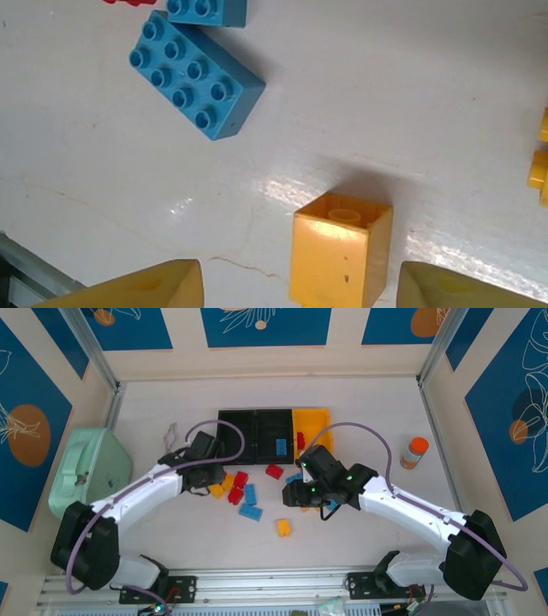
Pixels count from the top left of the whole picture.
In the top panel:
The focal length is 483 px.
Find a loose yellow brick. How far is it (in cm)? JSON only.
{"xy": [340, 257], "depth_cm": 18.3}
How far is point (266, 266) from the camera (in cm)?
23.8
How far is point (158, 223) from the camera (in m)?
0.27
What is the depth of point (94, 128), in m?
0.29
